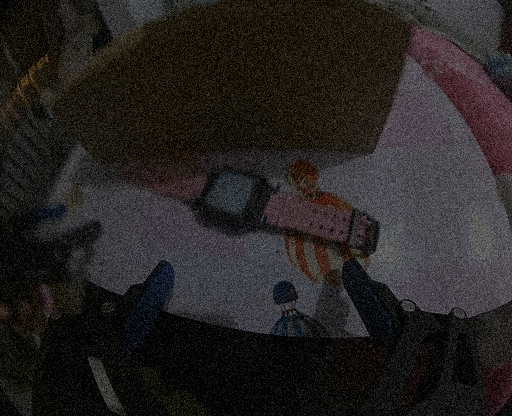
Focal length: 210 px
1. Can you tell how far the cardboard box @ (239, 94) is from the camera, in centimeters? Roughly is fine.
It's 10 centimeters away.
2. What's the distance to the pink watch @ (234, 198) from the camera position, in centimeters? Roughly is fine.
Looks like 12 centimeters.
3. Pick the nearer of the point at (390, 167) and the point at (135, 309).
The point at (135, 309) is nearer the lens.
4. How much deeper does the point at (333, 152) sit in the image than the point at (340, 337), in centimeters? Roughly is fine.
My estimate is 5 centimeters.
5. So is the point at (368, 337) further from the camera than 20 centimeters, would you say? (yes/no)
no
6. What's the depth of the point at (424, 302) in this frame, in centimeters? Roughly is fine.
I'd estimate 9 centimeters.
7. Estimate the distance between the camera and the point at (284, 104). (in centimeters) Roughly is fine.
11 centimeters or so.
